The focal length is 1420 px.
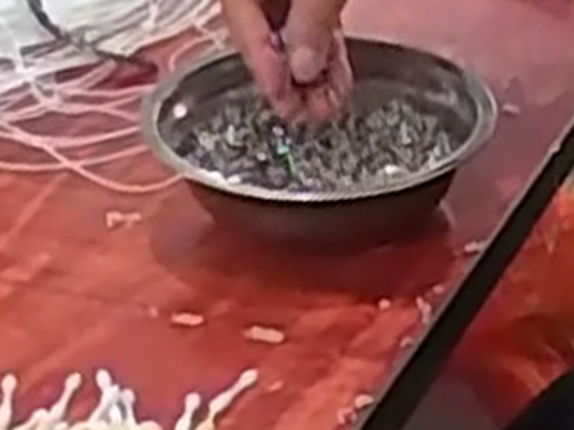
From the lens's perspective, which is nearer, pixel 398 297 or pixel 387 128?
pixel 398 297

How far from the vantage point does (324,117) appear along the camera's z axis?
714 mm

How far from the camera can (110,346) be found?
1.978 ft

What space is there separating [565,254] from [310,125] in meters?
0.387

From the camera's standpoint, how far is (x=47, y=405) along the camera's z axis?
1.908ft

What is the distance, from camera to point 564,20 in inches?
35.78

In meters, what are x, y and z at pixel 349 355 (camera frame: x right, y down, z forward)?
(0.026, 0.058, 0.584)

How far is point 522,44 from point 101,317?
0.358m

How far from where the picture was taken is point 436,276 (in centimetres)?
63.1

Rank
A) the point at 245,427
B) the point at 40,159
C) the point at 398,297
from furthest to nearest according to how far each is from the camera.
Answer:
the point at 40,159, the point at 398,297, the point at 245,427

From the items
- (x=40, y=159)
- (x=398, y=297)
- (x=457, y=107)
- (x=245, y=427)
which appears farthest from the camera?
(x=40, y=159)

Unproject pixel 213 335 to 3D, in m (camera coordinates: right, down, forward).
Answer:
(-0.031, 0.051, 0.610)

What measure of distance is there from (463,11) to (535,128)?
179 mm

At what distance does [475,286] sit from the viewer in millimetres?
628

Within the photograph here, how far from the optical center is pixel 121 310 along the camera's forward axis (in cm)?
62.9

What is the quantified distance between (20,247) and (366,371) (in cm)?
19.2

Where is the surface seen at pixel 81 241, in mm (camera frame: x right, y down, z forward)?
(-94, 13, 681)

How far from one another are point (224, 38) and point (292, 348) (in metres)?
0.341

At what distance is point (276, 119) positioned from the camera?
2.384 ft

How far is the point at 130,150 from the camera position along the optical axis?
766 mm

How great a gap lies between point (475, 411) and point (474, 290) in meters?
0.469

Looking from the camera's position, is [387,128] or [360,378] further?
[387,128]

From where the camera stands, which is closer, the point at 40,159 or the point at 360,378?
the point at 360,378
